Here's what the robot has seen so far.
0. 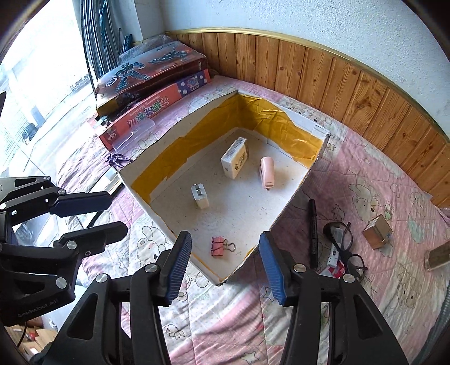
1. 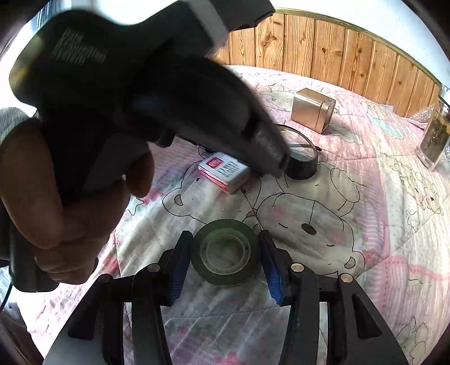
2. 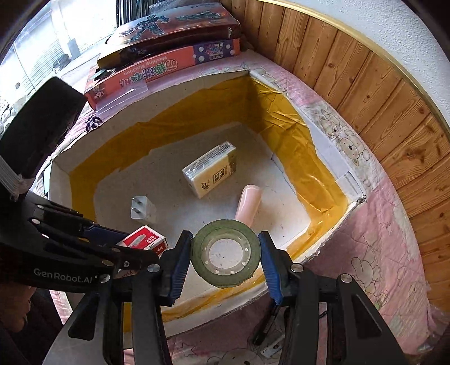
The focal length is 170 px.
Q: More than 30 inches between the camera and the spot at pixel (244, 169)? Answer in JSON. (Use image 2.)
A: {"value": false}
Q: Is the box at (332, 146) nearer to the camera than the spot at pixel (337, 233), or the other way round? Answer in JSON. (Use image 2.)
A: {"value": "box at (332, 146)"}
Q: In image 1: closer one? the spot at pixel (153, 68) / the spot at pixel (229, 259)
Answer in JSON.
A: {"value": "spot at pixel (153, 68)"}
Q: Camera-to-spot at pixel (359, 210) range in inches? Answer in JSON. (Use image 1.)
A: {"value_in": 5.0}
